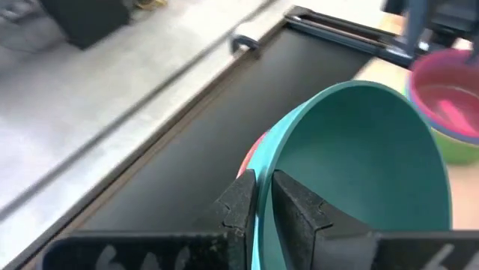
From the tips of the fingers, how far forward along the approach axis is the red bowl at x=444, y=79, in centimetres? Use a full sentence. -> The approach-axis offset between the TCP and the red bowl at x=444, y=79 is 17.9 centimetres.
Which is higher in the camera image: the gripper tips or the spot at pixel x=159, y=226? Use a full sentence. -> In the camera image, the gripper tips appear higher than the spot at pixel x=159, y=226.
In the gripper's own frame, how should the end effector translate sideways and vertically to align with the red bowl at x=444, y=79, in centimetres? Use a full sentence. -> To center the red bowl at x=444, y=79 on the tool axis, the gripper moves 21.7 centimetres right and 2.5 centimetres up.
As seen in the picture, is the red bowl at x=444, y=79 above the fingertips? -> Yes.
